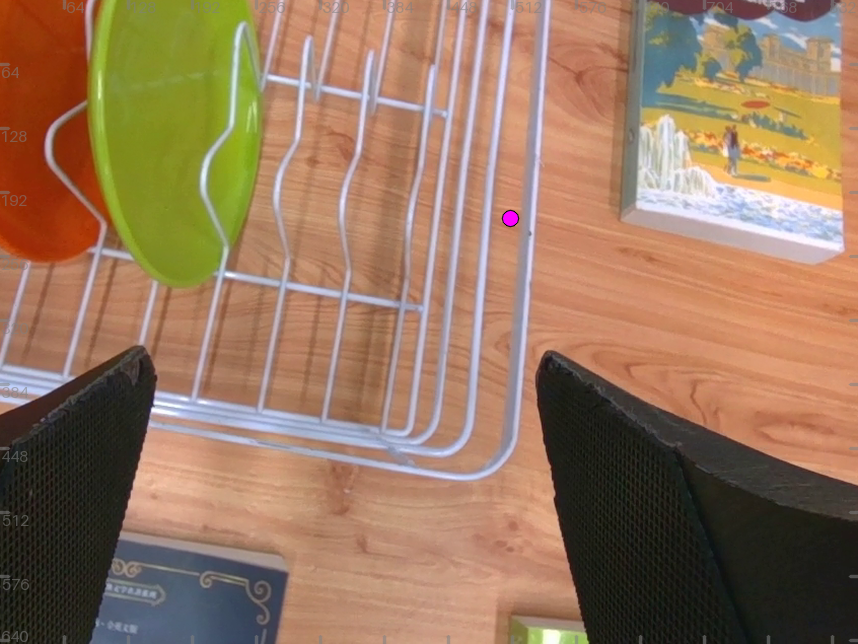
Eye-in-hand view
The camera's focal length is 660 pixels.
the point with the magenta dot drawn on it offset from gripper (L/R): Right by 93 mm
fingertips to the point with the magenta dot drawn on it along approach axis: 191 mm
